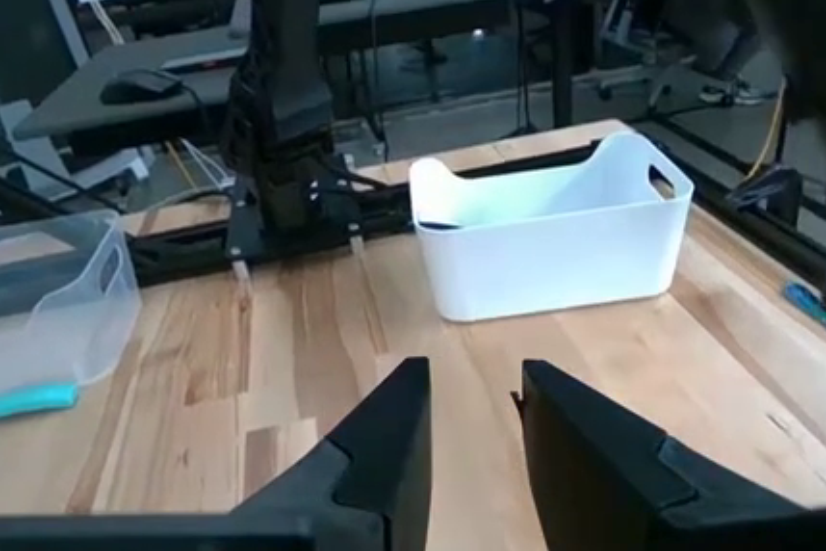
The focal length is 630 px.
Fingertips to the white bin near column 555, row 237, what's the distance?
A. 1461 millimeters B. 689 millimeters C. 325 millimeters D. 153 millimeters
C.
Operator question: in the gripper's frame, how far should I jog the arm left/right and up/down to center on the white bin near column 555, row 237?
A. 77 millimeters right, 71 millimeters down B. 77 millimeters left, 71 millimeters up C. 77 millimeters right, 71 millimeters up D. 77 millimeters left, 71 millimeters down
A.
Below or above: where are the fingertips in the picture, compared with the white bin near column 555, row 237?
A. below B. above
A.
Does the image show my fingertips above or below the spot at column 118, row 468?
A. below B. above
B.
